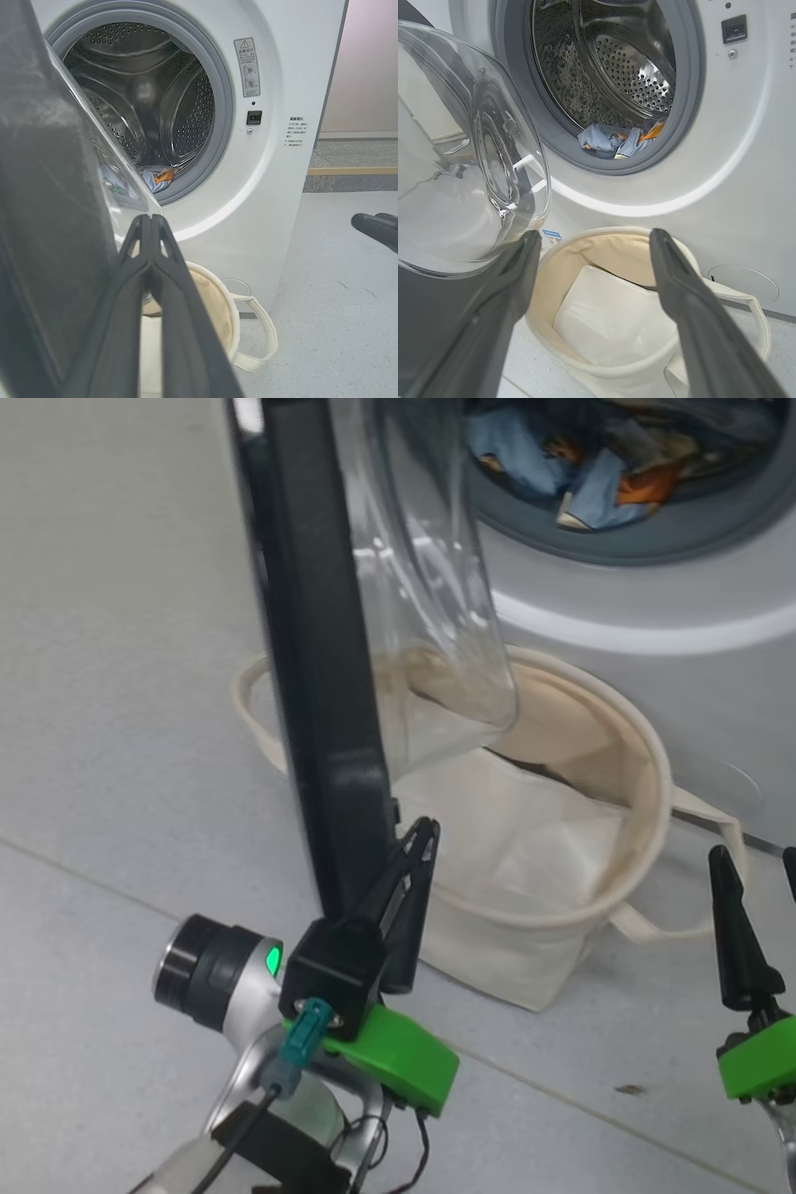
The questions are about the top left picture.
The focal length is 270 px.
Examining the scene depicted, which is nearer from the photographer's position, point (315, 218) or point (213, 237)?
point (213, 237)

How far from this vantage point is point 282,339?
65.3 centimetres

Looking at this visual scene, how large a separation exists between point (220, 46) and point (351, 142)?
1.264m

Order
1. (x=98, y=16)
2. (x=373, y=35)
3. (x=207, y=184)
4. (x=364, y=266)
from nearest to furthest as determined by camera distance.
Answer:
(x=98, y=16) → (x=207, y=184) → (x=364, y=266) → (x=373, y=35)

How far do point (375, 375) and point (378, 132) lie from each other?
1224 millimetres

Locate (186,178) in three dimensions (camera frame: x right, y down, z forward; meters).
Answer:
(-0.024, -0.037, 0.502)

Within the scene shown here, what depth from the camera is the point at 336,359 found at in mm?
623

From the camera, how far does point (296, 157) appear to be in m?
0.473

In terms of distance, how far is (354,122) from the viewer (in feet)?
4.704

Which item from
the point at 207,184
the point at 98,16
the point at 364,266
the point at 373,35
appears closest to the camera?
the point at 98,16

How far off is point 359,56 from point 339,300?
3.520 feet

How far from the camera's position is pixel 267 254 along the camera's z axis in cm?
58.1

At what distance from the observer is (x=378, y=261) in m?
0.895

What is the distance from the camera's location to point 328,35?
383mm

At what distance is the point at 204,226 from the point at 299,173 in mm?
194

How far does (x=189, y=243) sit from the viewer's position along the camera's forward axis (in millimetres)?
555

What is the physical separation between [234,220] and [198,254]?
0.106m

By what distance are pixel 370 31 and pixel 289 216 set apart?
44.96 inches

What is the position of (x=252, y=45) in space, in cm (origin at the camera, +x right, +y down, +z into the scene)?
(7.5, -21.7, 39.4)

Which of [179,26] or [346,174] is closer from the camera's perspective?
[179,26]

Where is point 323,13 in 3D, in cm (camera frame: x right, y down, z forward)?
(16.1, -24.1, 36.8)

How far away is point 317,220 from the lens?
41.79 inches

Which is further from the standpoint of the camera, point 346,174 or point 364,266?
point 346,174
